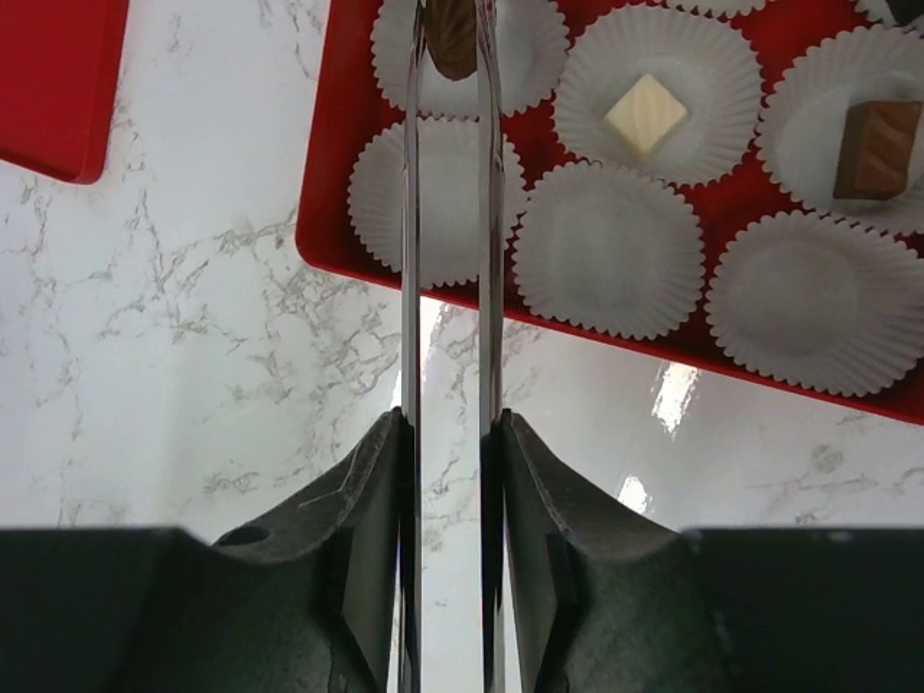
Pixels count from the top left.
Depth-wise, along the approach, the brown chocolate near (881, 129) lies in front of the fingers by 115mm.
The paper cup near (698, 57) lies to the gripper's right.
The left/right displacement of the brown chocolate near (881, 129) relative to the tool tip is 160mm right.
